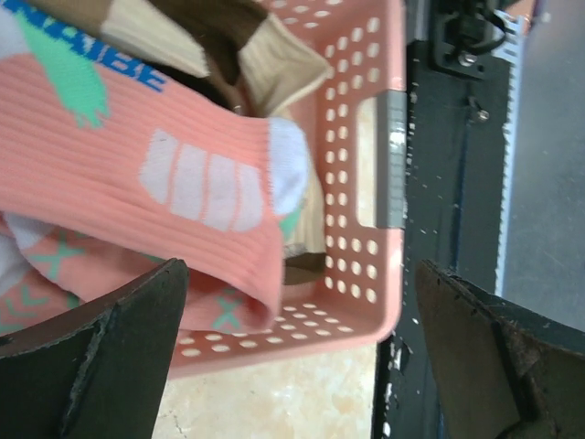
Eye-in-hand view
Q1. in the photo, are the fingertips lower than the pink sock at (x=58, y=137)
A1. yes

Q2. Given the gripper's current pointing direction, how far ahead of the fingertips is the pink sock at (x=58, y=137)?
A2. 1.4 in

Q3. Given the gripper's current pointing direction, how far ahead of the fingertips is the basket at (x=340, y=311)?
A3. 1.6 in

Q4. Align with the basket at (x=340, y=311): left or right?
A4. right

